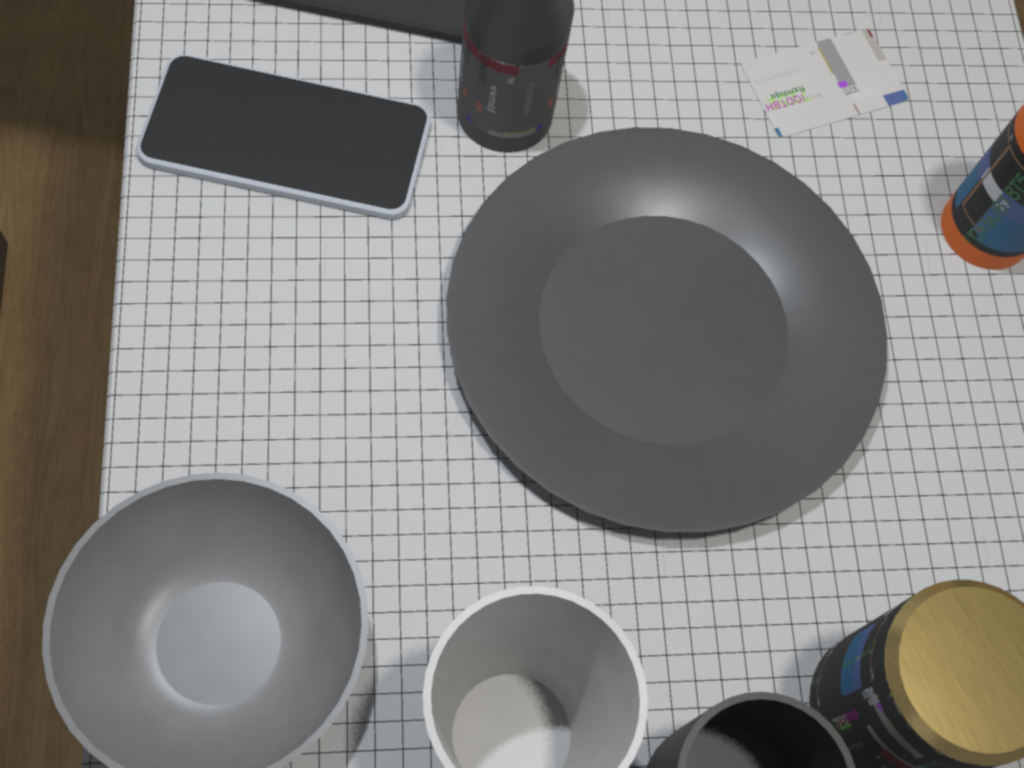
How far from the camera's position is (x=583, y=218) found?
69.4 centimetres

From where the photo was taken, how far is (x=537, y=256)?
2.237 ft

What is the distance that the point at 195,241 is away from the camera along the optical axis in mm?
676

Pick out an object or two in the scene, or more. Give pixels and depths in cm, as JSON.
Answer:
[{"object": "card", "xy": [824, 82], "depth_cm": 75.0}, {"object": "plate", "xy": [666, 329], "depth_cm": 67.6}]

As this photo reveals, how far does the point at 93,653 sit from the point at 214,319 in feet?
0.589

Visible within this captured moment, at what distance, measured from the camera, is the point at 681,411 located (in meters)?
0.659

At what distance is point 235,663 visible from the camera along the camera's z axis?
59.1 cm

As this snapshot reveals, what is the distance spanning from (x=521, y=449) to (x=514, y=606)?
0.422 ft

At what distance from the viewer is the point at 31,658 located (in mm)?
1279

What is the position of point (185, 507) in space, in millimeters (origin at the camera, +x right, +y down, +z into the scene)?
(-150, 57, 592)

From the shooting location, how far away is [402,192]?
2.259 ft

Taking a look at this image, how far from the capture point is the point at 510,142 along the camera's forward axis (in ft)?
2.310

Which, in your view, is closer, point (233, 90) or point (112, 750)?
point (112, 750)

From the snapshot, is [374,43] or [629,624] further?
[374,43]

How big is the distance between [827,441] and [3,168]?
45.44 inches

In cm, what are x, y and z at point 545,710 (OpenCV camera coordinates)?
(1.5, 15.1, 59.5)

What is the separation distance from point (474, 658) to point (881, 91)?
419mm
